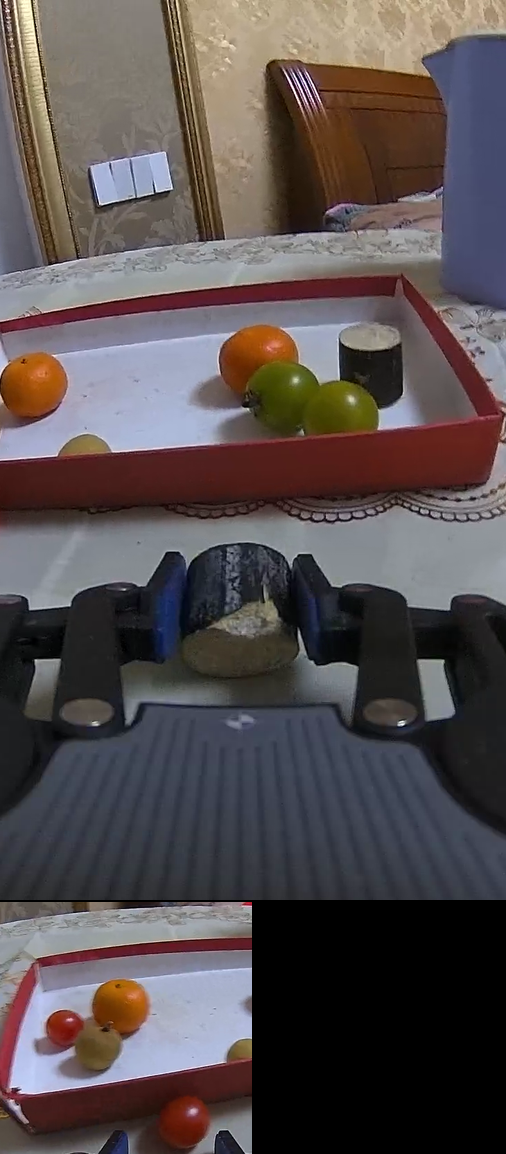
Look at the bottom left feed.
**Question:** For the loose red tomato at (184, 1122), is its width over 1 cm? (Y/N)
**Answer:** Y

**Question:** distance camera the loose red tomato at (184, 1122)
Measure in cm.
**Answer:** around 16.2 cm

